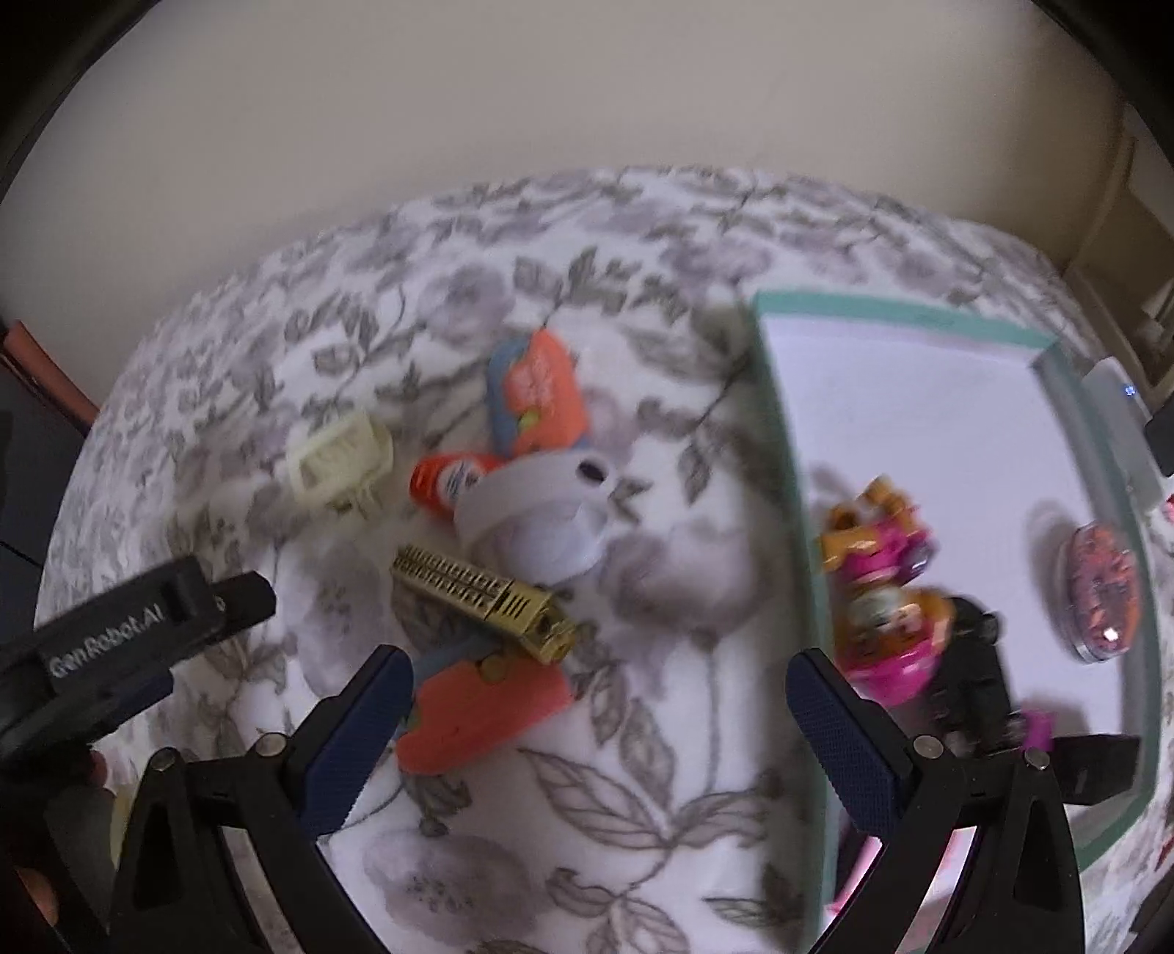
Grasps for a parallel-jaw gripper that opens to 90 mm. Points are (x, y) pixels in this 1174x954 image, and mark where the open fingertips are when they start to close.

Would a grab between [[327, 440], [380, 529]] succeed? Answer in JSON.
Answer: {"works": true}

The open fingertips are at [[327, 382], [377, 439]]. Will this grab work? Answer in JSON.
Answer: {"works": false, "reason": "finger_hits_object"}

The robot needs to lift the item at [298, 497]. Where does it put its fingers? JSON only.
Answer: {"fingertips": [[310, 539], [404, 416]]}

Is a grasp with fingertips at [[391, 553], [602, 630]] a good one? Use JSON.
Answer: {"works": true}

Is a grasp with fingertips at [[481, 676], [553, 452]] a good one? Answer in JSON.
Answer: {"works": true}

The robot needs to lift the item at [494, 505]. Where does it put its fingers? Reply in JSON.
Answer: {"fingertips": [[426, 522], [632, 585]]}

